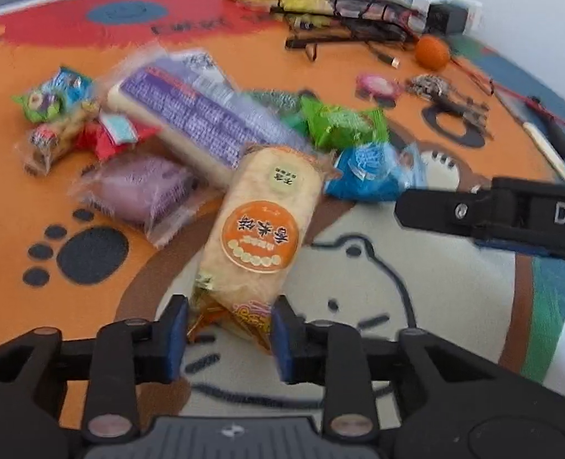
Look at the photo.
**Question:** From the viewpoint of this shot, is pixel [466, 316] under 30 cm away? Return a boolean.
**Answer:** true

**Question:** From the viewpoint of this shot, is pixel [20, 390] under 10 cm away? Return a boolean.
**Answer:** true

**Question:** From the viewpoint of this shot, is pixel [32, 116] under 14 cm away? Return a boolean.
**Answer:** false

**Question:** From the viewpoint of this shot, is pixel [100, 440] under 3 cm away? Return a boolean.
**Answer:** false

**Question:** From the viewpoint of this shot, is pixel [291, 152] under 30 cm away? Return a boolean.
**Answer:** true

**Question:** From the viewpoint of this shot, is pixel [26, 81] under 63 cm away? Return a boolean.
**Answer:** true

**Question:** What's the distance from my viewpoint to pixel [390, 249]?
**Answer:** 22.3 cm

